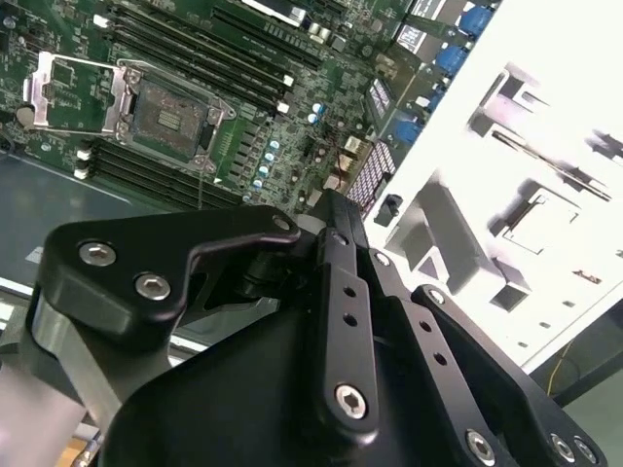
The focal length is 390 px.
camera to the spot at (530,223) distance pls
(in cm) 37.7
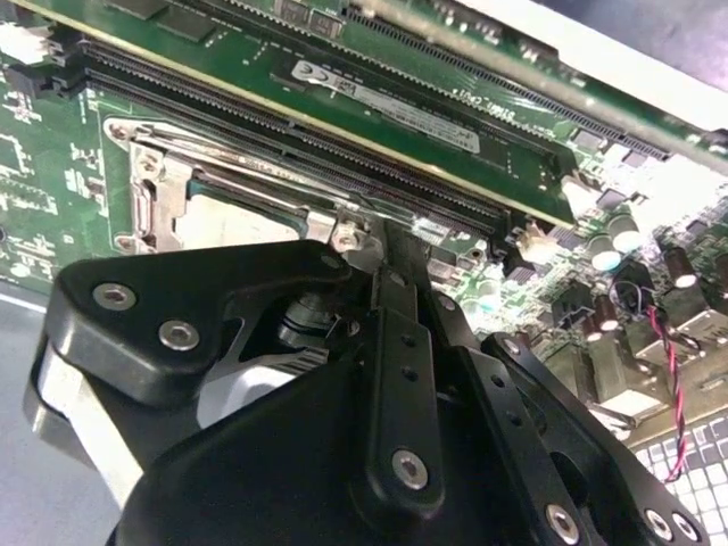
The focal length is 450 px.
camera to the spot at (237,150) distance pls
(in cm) 14.1
